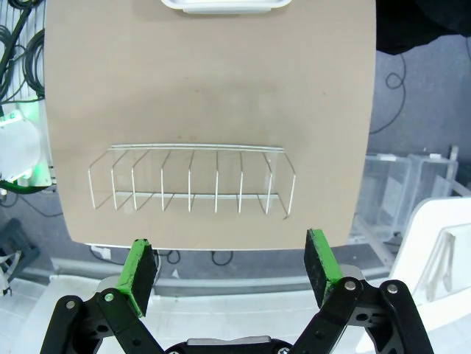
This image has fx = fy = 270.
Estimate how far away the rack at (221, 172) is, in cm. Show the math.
Real size ≈ 12.5 cm
Opposite edges: (190, 212), (193, 143)
Size in the image = √((193 − 190)² + (212 − 143)²) = 69 px
Depth = focal length × real size ÷ size in the image = 270 × 12.5 ÷ 69 = 48.9 cm
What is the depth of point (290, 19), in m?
0.370
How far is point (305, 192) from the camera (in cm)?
47.3
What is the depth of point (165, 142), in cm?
43.7
